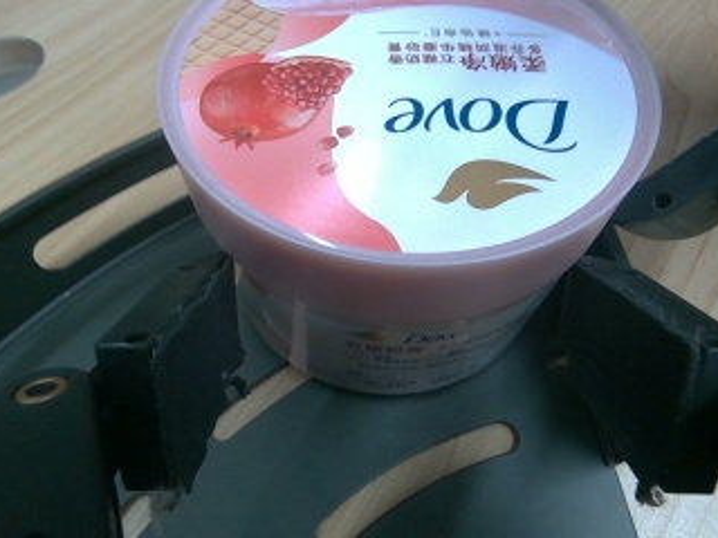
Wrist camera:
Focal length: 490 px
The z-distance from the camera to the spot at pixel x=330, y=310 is 0.08 meters.
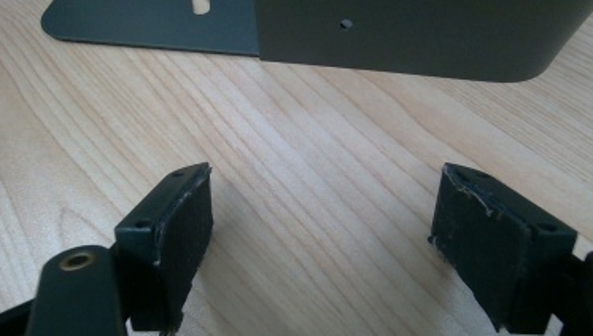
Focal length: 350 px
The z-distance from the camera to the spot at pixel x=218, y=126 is 0.12 meters.
